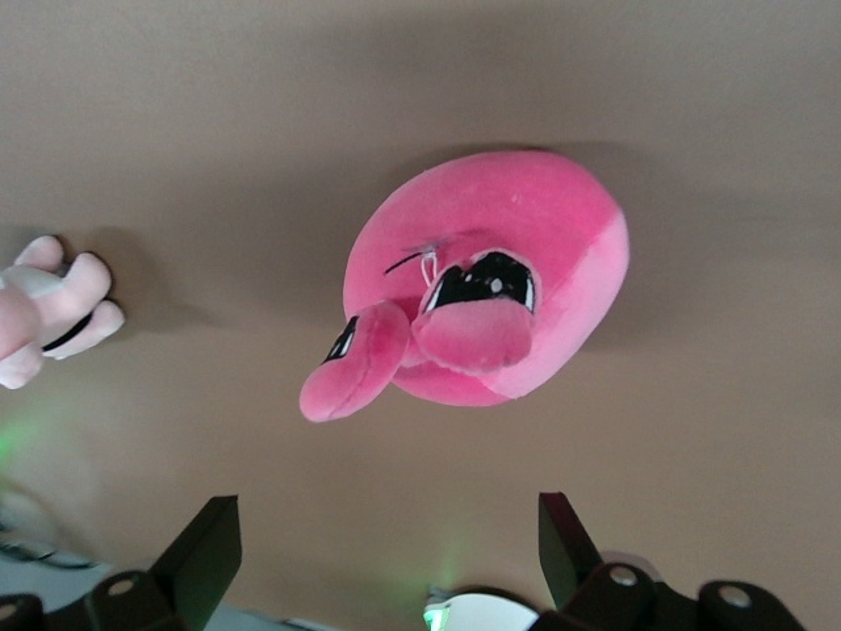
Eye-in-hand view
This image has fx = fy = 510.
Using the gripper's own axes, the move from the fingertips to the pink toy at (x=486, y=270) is 37 millimeters right, 73 millimeters up and 55 millimeters forward.
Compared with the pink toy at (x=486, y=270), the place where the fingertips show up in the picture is lower.
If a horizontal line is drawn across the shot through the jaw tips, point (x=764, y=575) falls below it.
